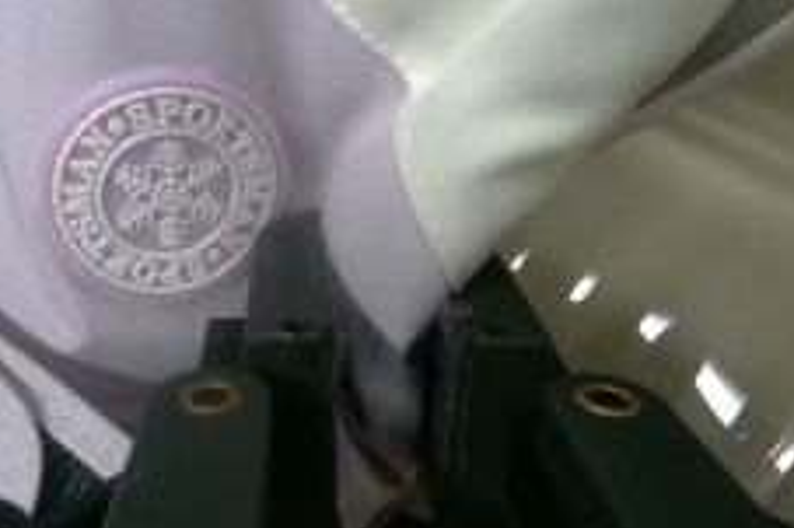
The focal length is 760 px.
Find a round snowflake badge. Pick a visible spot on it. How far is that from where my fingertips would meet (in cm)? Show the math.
Where the fingertips would meet: at (349, 292), depth ≈ 11.2 cm
Round snowflake badge: at (162, 162), depth ≈ 9.0 cm
Forward = object depth - fingertip depth = 9.0 - 11.2 = -2.2 cm
Right of the fingertips ≈ -2.4 cm
Down from the fingertips ≈ -1.7 cm
Distance = √(forward² + right² + down²) = √((-2.2)² + (-2.4)² + (-1.7)²) = 3.7 cm
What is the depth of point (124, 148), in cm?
9.0
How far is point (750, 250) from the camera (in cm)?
21.0
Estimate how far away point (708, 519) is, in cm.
5.6
